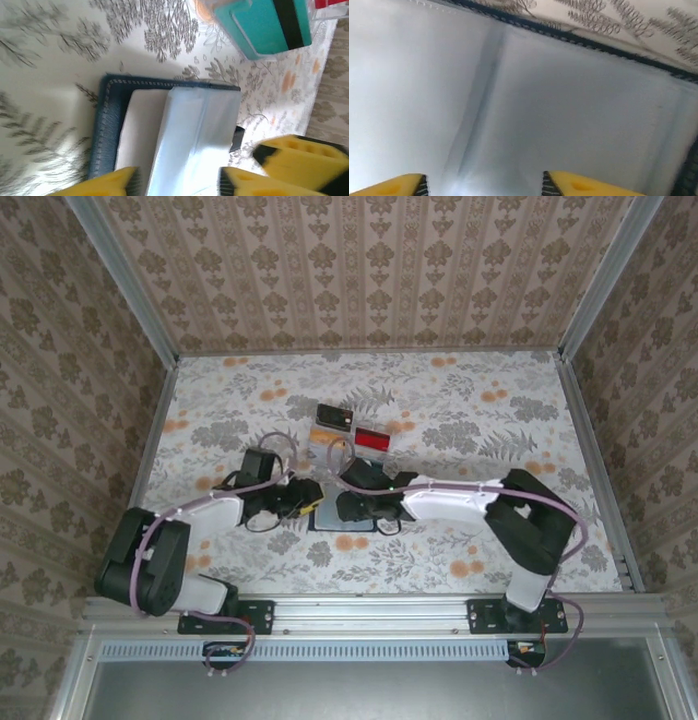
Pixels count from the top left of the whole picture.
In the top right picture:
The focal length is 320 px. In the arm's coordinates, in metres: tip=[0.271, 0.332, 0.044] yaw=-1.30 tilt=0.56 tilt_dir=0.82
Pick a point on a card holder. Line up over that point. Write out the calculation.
Card holder: at (407, 74)
Where the gripper would land: (507, 162)
Gap right in the picture ≈ -0.042 m
Gap up in the picture ≈ 0.033 m
Picture right, in the arm's axes = (cos(yaw), sin(yaw)) = (cos(-1.30), sin(-1.30)) = (0.267, -0.964)
Picture up, in the arm's axes = (-sin(yaw), cos(yaw)) = (0.964, 0.267)
Move = gap right * picture right + gap up * picture up = -0.042 * (0.267, -0.964) + 0.033 * (0.964, 0.267) = (0.021, 0.049) m
New position = tip + move = (0.271, 0.332) + (0.021, 0.049) = (0.292, 0.381) m
Distance to move = sqrt(0.021^2 + 0.049^2) = 0.053 m
Lined up before the move (within 0.02 m)? 0.053 >= 0.02, so no
